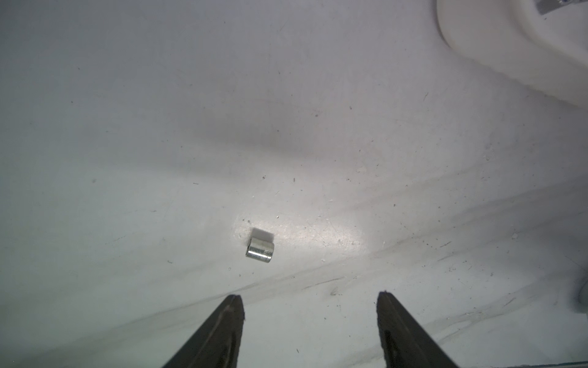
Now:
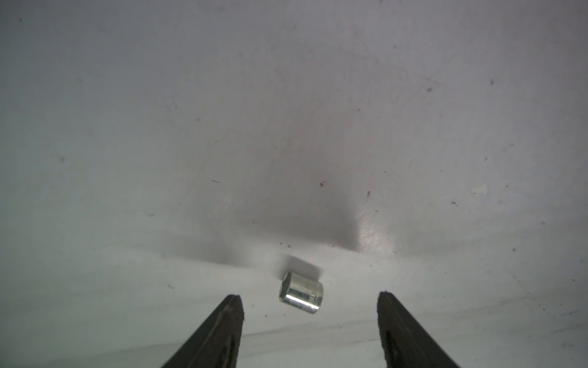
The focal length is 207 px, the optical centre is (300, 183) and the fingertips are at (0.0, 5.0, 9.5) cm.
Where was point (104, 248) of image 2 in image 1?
[121, 239]
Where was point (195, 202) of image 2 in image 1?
[182, 199]
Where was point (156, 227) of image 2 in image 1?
[157, 219]
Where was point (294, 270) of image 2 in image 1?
[253, 236]
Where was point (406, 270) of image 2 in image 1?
[329, 227]
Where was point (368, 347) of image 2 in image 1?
[317, 290]
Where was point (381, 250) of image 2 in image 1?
[310, 216]
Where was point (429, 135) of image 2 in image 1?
[322, 140]
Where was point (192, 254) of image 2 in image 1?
[183, 236]
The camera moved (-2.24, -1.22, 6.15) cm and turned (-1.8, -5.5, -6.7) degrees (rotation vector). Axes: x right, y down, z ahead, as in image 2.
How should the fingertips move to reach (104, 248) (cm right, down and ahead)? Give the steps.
In image 1: (121, 239)
Lens distortion: small
Without the rotation = (121, 239) rotated by (1.8, 5.5, 6.7) degrees = (150, 210)
Parallax in x = 150 − 104 = 46 px
Pixels from centre = 150 − 300 = -150 px
Depth = (focal length × move right − pixels from centre × move ahead) ÷ parallax = (207 × (-2.24) − (-150) × 6.15) ÷ 46 = (-463.68 − (-922.5)) ÷ 46 = 458.82 ÷ 46 = 10.0 cm
Right of the camera = (x − centre x) × depth ÷ focal length = (104 − 300) × 10.0 ÷ 207 = -9.5 cm
Down from the camera = (y − centre y) × depth ÷ focal length = (248 − 183) × 10.0 ÷ 207 = 3.1 cm
From the fingertips = (right, down, depth) − fingertips = (-9.5, 3.1, 10.0) − (0.0, 5.0, 9.5) = (-9.5, -1.9, 0.5) cm
Between the fingers? no
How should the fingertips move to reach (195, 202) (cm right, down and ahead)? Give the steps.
In image 1: (182, 199)
Lens distortion: small
Without the rotation = (182, 199) rotated by (1.8, 5.5, 6.7) degrees = (206, 180)
Parallax in y = 180 − 202 = -22 px
Pixels from centre = 180 − 183 = -3 px
Depth = (focal length × move down − pixels from centre × move ahead) ÷ parallax = (207 × (-1.22) − (-3) × 6.15) ÷ (-22) = (-252.54 − (-18.45)) ÷ (-22) = -234.09 ÷ (-22) = 10.6 cm
Right of the camera = (x − centre x) × depth ÷ focal length = (195 − 300) × 10.6 ÷ 207 = -5.4 cm
Down from the camera = (y − centre y) × depth ÷ focal length = (202 − 183) × 10.6 ÷ 207 = 1.0 cm
From the fingertips = (right, down, depth) − fingertips = (-5.4, 1.0, 10.6) − (0.0, 5.0, 9.5) = (-5.4, -4.0, 1.1) cm
Between the fingers? no
